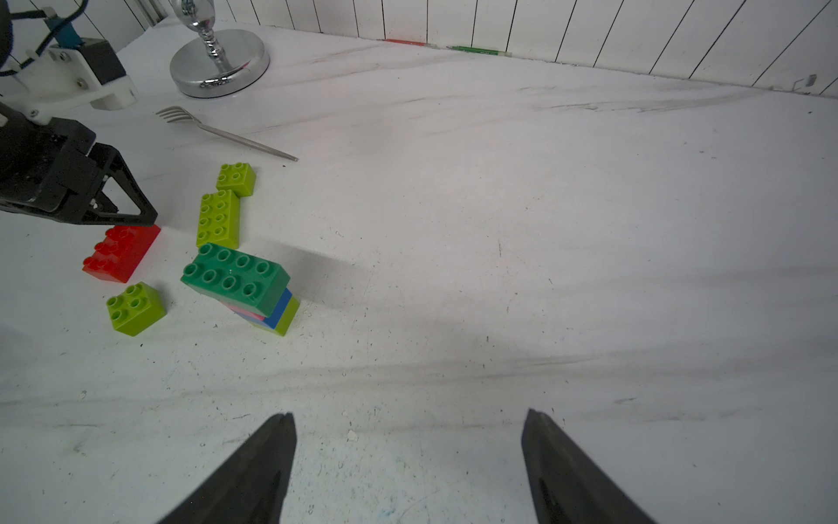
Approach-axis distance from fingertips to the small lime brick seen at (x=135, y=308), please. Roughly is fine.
15 centimetres
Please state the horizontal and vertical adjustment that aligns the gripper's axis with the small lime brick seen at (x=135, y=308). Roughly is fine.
left: 24 centimetres, down: 6 centimetres
